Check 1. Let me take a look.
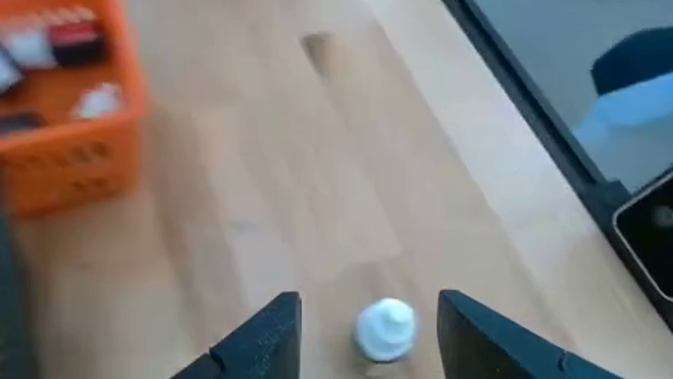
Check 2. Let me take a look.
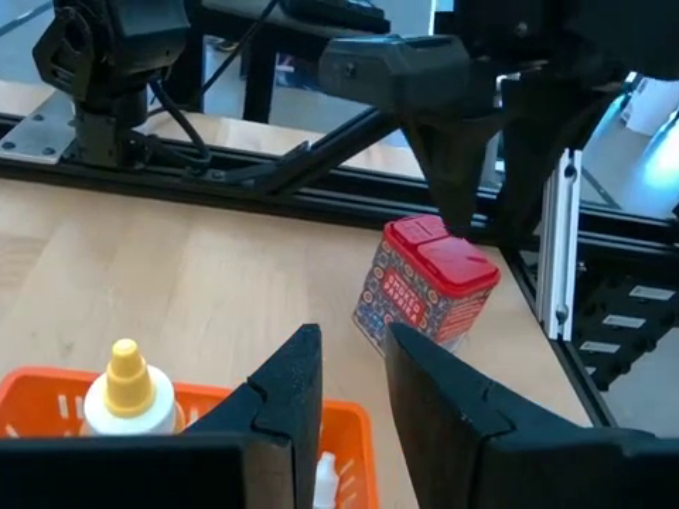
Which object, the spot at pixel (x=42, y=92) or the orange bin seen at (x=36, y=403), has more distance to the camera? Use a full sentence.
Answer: Given the spot at pixel (x=42, y=92) and the orange bin seen at (x=36, y=403), the farther one from the lens is the spot at pixel (x=42, y=92).
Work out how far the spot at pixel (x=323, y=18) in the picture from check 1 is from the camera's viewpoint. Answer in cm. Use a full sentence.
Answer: The spot at pixel (x=323, y=18) in the picture from check 1 appears at a camera distance of 27.5 cm.
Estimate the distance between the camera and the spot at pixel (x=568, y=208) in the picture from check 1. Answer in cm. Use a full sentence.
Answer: The distance between the lens and the spot at pixel (x=568, y=208) in the picture from check 1 is 22.6 cm.
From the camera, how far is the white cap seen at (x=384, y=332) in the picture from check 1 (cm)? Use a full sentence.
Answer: The white cap seen at (x=384, y=332) in the picture from check 1 appears at a camera distance of 14.7 cm.
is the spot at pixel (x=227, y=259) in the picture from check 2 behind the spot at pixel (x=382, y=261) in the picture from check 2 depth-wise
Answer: Yes
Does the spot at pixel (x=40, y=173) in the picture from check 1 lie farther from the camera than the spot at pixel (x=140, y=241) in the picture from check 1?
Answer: No
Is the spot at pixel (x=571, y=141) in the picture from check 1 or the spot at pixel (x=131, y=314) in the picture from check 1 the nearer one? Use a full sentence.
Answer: The nearer to the camera, of the spot at pixel (x=571, y=141) in the picture from check 1 and the spot at pixel (x=131, y=314) in the picture from check 1, is the spot at pixel (x=131, y=314) in the picture from check 1.
